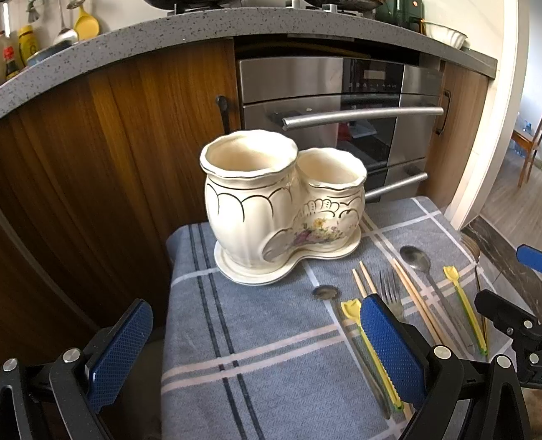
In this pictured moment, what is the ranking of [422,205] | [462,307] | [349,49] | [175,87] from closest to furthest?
1. [462,307]
2. [175,87]
3. [422,205]
4. [349,49]

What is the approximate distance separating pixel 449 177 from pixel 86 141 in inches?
46.39

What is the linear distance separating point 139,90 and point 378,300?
368 millimetres

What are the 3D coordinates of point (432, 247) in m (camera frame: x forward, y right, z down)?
(0.327, 0.241, 0.038)

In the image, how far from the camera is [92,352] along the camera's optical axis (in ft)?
0.20

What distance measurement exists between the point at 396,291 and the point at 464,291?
109 mm

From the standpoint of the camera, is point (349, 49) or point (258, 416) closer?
point (258, 416)

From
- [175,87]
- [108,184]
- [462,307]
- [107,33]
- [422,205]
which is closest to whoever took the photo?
[107,33]

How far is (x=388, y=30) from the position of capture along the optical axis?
1.151ft

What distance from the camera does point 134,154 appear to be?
0.35 metres

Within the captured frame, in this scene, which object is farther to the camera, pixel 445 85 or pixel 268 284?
pixel 445 85

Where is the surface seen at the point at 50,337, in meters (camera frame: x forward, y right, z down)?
(0.326, -0.431, 0.230)

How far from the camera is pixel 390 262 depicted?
31.1 cm

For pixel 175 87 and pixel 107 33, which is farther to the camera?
pixel 175 87

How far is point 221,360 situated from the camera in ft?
0.73

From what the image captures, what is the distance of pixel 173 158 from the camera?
38.2cm

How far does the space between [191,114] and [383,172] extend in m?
0.52

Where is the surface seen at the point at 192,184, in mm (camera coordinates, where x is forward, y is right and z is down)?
(427, -134, -62)

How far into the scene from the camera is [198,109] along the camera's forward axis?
1.155 ft

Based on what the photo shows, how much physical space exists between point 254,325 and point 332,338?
0.274 feet

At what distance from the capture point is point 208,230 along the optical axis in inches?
14.11

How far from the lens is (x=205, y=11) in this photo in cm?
24.1

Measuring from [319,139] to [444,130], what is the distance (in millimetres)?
525
